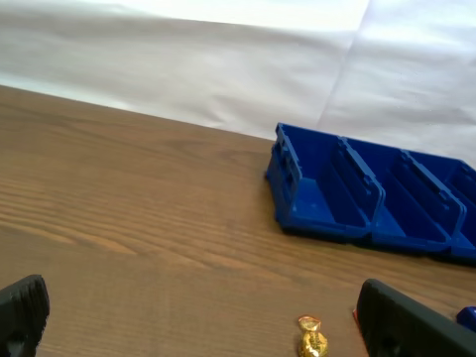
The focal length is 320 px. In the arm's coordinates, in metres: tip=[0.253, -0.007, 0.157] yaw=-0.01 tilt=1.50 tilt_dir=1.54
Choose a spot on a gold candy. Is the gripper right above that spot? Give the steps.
Gold candy: at (312, 338)
Spot straight below the gripper: below the image
Offset right in the image ~ 0.121 m
Offset up in the image ~ 0.097 m
Image right, in the arm's axes = (cos(yaw), sin(yaw)) = (cos(-0.01), sin(-0.01)) = (1.000, -0.010)
Image up, in the arm's axes = (-sin(yaw), cos(yaw)) = (0.010, 1.000)
Move = offset right * image right + offset up * image up = 0.121 * (1.000, -0.010) + 0.097 * (0.010, 1.000) = (0.122, 0.096) m
Target = tip + move = (0.253, -0.007) + (0.122, 0.096) = (0.375, 0.089) m
Length of the move = sqrt(0.122**2 + 0.096**2) = 0.155 m
Lined up (within 0.02 m)? 0.155 >= 0.02, so no
